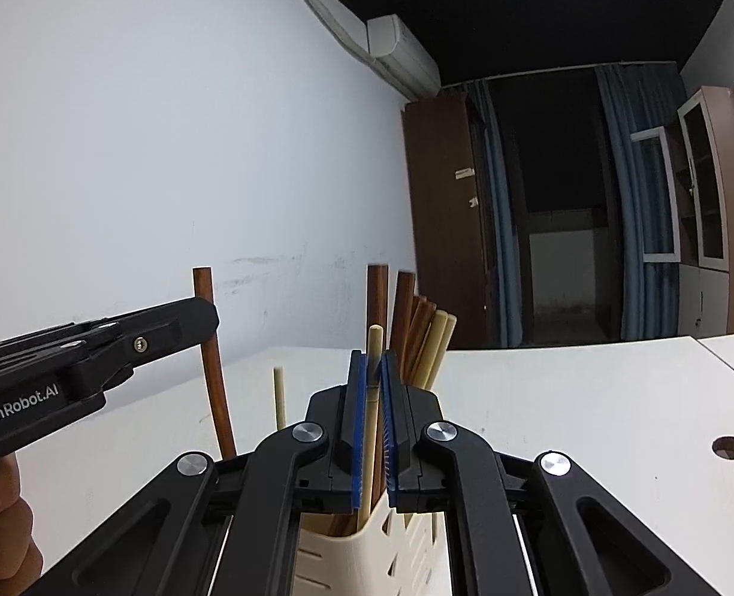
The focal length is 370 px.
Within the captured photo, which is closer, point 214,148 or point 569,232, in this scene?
point 214,148

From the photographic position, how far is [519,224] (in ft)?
9.96

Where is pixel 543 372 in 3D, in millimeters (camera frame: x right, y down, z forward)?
(350, 152, 664)

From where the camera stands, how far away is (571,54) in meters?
2.24

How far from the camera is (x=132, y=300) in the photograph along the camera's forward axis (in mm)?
760

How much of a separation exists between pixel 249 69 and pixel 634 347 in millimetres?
1434

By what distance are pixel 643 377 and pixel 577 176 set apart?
2.88 m

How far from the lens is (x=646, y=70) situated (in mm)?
2012

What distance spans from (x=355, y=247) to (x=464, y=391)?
117.1 centimetres

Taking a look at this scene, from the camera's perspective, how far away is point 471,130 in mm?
2174

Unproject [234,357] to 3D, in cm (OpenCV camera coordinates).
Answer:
(-39.5, 18.1, 104.7)

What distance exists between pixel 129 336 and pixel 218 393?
5.8 cm

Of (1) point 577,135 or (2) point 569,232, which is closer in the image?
(1) point 577,135

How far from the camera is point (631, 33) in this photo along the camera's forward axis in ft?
5.71

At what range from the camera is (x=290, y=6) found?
48.86 inches

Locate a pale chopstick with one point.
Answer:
(374,349)

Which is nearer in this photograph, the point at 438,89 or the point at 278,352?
the point at 278,352

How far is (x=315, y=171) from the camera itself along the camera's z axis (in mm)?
1445

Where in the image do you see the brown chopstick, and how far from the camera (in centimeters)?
(211, 349), 14.2 centimeters
